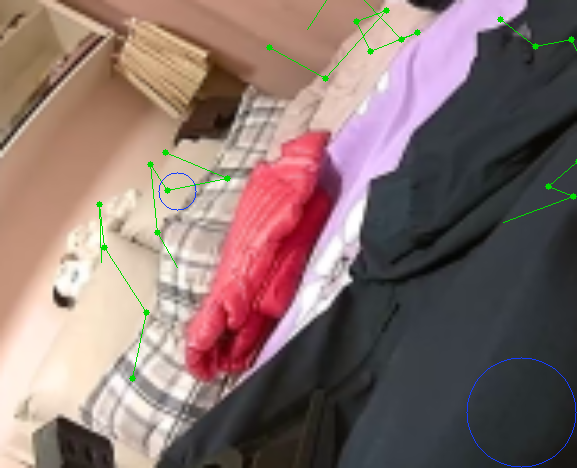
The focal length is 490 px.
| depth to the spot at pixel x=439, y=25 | 28.8 in |
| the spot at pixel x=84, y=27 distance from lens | 73.2 in |
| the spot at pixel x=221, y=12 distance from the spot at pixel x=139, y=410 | 56.7 in |
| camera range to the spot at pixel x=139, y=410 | 43.6 in |
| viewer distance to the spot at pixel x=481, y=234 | 14.0 in |
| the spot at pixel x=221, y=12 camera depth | 69.0 in |
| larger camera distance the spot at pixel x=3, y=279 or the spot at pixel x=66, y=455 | The spot at pixel x=3, y=279 |
